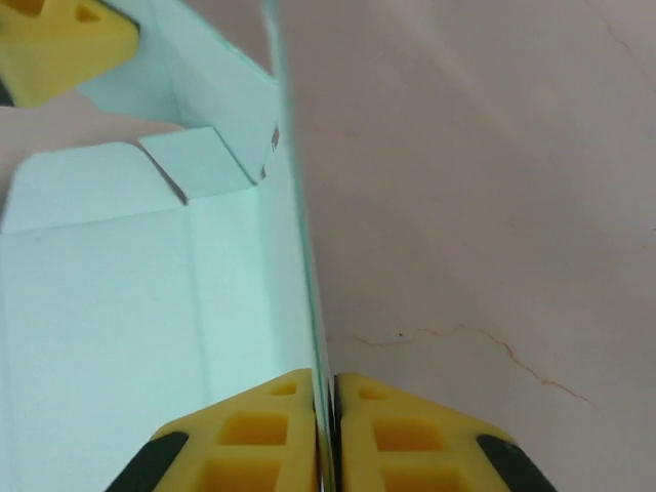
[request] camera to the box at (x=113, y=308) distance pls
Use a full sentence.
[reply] Along the camera's viewing axis, the box at (x=113, y=308) is 0.203 metres out.
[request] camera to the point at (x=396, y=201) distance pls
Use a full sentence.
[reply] Along the camera's viewing axis, the point at (x=396, y=201) is 0.222 metres out.
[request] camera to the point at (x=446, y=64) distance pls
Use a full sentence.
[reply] Along the camera's viewing axis, the point at (x=446, y=64) is 0.234 metres out.
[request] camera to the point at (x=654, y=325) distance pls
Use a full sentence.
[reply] Along the camera's viewing axis, the point at (x=654, y=325) is 0.205 metres out.
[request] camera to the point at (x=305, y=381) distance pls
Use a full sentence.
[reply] Along the camera's viewing axis, the point at (x=305, y=381) is 0.083 metres out.
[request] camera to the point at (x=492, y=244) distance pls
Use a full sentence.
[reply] Along the camera's viewing axis, the point at (x=492, y=244) is 0.215 metres out.
